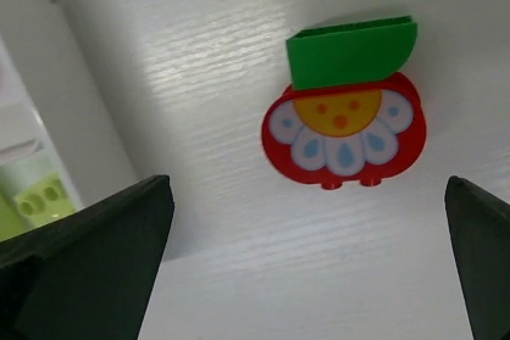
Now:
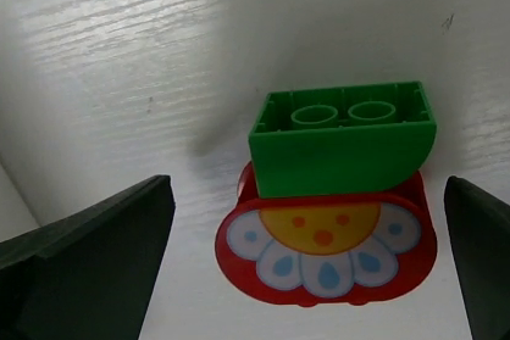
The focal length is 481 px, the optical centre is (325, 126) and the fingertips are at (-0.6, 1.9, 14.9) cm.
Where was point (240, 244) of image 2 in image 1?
[280, 130]
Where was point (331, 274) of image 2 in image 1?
[347, 154]
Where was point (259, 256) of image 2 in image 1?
[293, 140]
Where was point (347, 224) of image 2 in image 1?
[357, 109]
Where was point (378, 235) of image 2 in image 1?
[381, 118]
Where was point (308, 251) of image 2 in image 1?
[329, 134]
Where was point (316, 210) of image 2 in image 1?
[334, 98]
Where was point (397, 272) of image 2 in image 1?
[397, 150]
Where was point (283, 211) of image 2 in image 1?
[310, 100]
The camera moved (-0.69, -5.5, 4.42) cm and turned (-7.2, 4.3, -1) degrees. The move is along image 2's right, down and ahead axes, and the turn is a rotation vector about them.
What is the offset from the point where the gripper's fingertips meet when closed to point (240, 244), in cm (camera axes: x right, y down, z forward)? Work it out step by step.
Same point in image 1: (280, 130)
Lens distortion: small
With the camera's turn undone = (280, 130) rotated by (7.2, -4.3, 1) degrees = (243, 68)
Parallax in y = 68 − 244 = -176 px
Pixels from centre = 68 − 126 = -58 px
Depth = (focal length × move down − pixels from centre × move ahead) ÷ parallax = (481 × (-5.5) − (-58) × 4.42) ÷ (-176) = (-2645.5 − (-256.36)) ÷ (-176) = -2389.14 ÷ (-176) = 13.6 cm
Right of the camera = (x − centre x) × depth ÷ focal length = (240 − 325) × 13.6 ÷ 481 = -2.4 cm
Down from the camera = (y − centre y) × depth ÷ focal length = (244 − 126) × 13.6 ÷ 481 = 3.3 cm
Offset = (right, down, depth) − fingertips = (-2.4, 3.3, 13.6) − (-0.6, 1.9, 14.9) = (-1.8, 1.4, -1.3) cm
Between the fingers? yes
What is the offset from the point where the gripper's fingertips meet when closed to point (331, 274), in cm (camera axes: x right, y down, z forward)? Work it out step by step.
Same point in image 1: (347, 154)
Lens distortion: small
With the camera's turn undone = (347, 154) rotated by (7.2, -4.3, 1) degrees = (311, 94)
Parallax in y = 94 − 274 = -180 px
Pixels from centre = 94 − 126 = -32 px
Depth = (focal length × move down − pixels from centre × move ahead) ÷ parallax = (481 × (-5.5) − (-32) × 4.42) ÷ (-180) = (-2645.5 − (-141.44)) ÷ (-180) = -2504.06 ÷ (-180) = 13.9 cm
Right of the camera = (x − centre x) × depth ÷ focal length = (331 − 325) × 13.9 ÷ 481 = 0.2 cm
Down from the camera = (y − centre y) × depth ÷ focal length = (274 − 126) × 13.9 ÷ 481 = 4.3 cm
Offset = (right, down, depth) − fingertips = (0.2, 4.3, 13.9) − (-0.6, 1.9, 14.9) = (0.8, 2.4, -1.0) cm
Between the fingers? yes
